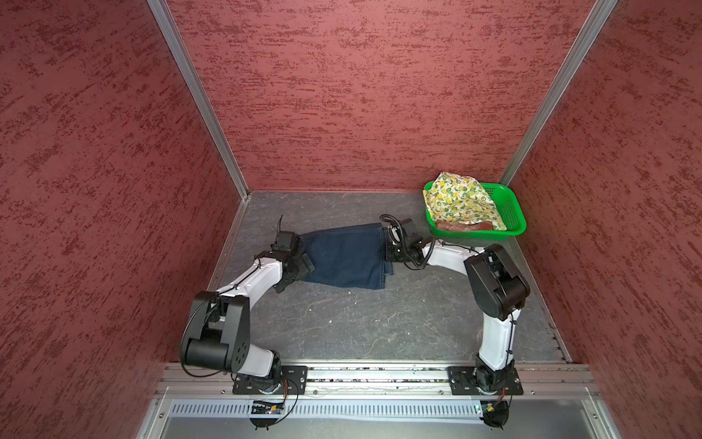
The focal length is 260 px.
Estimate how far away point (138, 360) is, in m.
0.67
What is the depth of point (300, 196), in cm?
122.6
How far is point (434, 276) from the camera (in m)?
0.97
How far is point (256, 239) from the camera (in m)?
1.07
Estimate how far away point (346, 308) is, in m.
0.89
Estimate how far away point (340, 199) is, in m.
1.22
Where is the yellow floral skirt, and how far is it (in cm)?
(454, 199), 114.8 cm
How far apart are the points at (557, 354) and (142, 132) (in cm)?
134.7
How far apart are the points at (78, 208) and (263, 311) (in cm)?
54.1
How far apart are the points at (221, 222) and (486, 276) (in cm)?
99.1
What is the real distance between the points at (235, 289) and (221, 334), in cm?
7.9
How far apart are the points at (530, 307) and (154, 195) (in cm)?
121.8
